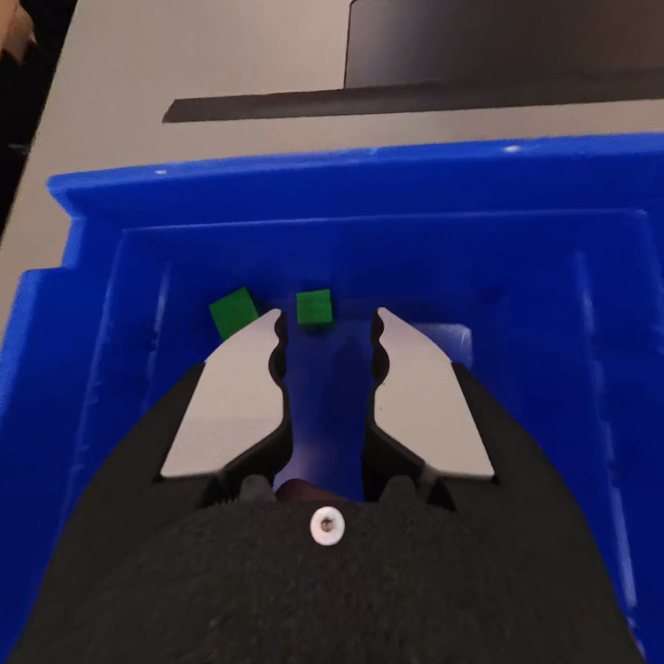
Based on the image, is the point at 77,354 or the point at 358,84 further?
the point at 358,84

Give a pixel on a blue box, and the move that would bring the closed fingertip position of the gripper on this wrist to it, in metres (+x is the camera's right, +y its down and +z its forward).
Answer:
[323,186], offset (-0.002, -0.040, -0.047)

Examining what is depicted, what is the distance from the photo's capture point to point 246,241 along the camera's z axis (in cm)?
12.7

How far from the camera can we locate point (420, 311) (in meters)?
0.176

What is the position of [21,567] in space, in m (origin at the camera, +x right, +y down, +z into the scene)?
(-0.099, 0.075, 0.089)

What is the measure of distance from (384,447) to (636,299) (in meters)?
0.102

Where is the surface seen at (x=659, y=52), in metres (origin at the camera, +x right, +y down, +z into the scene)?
(0.225, -0.192, 0.191)

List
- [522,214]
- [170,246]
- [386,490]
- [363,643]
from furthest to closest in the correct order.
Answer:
[170,246]
[522,214]
[386,490]
[363,643]

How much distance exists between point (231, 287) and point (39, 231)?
0.626 feet

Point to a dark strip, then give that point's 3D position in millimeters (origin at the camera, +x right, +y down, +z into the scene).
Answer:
(359,104), at (21, -174, 213)

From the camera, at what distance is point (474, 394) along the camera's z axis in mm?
80

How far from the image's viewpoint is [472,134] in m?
0.197

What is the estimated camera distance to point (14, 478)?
0.087 m

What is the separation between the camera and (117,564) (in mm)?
47

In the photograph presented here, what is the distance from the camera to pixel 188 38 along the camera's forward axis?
24.8 centimetres

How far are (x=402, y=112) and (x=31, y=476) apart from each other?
28.4 centimetres

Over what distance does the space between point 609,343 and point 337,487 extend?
144 mm

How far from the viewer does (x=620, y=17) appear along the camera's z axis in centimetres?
20.0

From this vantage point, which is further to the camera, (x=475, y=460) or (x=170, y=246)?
(x=170, y=246)
